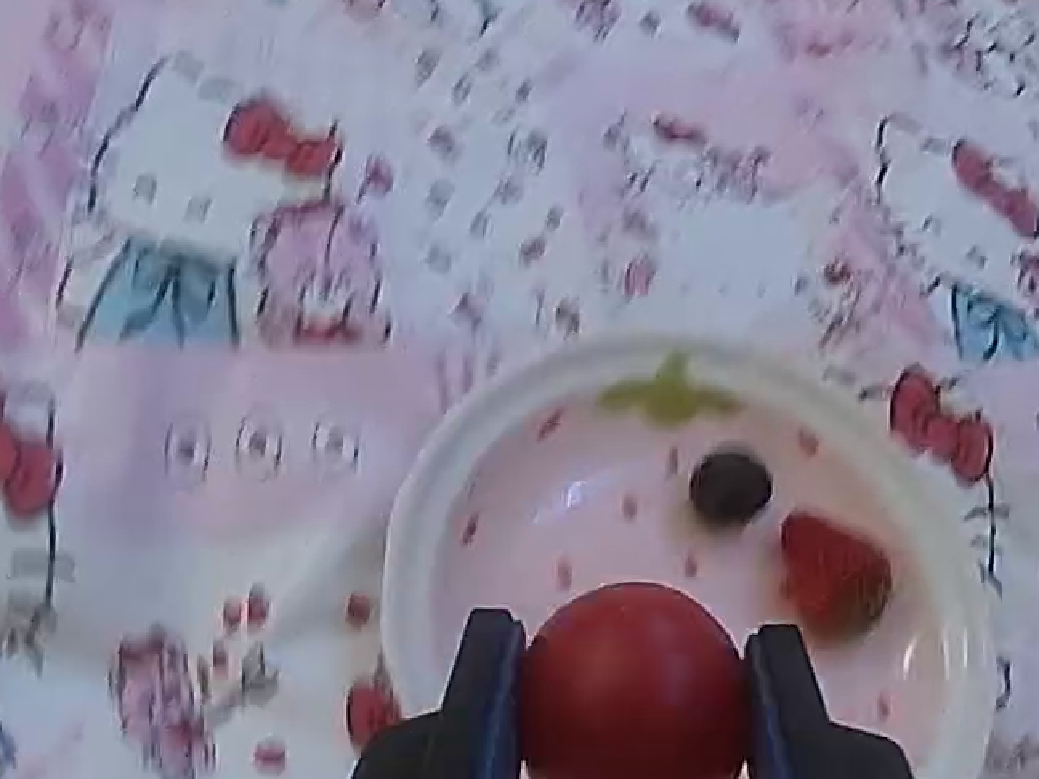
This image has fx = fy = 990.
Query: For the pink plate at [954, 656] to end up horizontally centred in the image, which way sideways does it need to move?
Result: Left.
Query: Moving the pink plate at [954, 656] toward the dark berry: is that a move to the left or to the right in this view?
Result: Left.
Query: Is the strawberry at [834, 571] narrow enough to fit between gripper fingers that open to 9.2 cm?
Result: Yes.
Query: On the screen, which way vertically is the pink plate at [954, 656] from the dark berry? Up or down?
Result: Down.
